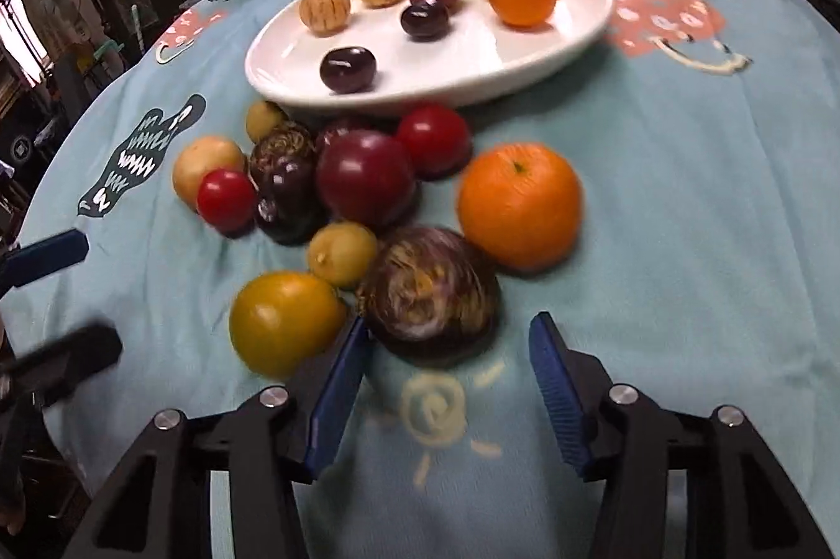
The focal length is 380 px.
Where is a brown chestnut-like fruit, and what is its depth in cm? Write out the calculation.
Position in the image: (431, 296)
Edge pixels: (362, 288), (498, 288)
Span in pixels = 498 - 362 = 136 px
True span ≈ 4.3 cm
Depth = focal length * true span / span in pixels = 380 * 4.3 / 136 = 12.0 cm
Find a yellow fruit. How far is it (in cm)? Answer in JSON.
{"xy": [286, 321], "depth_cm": 10.9}
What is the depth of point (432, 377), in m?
0.119
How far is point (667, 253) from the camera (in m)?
0.127
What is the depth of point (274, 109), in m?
0.197
